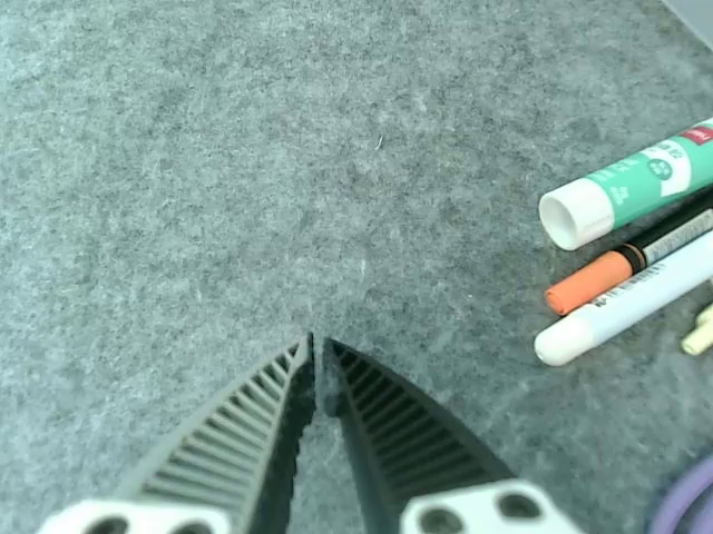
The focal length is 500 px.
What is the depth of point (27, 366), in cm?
15.2
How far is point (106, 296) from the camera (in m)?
0.159
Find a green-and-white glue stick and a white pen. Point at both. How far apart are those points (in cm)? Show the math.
Green-and-white glue stick: pixel (626, 185), depth: about 15.3 cm
White pen: pixel (630, 313), depth: about 14.8 cm
Gap in the image plane: about 3.8 cm
Depth gap = 15.3 - 14.8 = 0.5 cm
Total distance = sqrt(gap in the image plane^2 + depth gap^2) = sqrt(3.8^2 + 0.5^2) = 3.8 cm
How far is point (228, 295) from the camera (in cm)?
15.9
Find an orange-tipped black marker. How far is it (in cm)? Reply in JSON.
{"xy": [624, 266], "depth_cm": 15.4}
